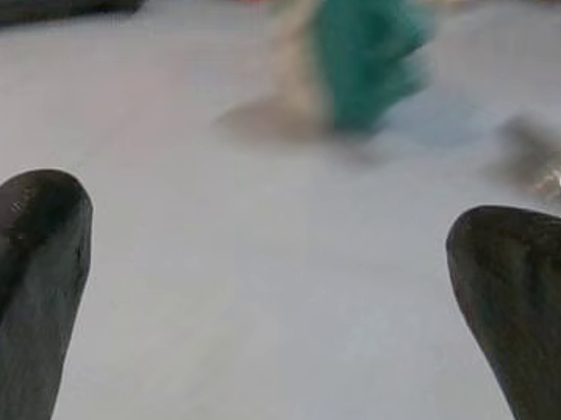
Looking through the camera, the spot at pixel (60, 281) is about 85 mm away.
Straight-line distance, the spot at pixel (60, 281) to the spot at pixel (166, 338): 142 mm.
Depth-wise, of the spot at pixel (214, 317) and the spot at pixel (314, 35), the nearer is the spot at pixel (214, 317).
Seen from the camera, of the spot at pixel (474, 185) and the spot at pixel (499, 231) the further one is the spot at pixel (474, 185).
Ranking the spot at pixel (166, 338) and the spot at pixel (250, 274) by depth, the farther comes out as the spot at pixel (250, 274).
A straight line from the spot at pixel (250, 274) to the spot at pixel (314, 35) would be 154 mm long.
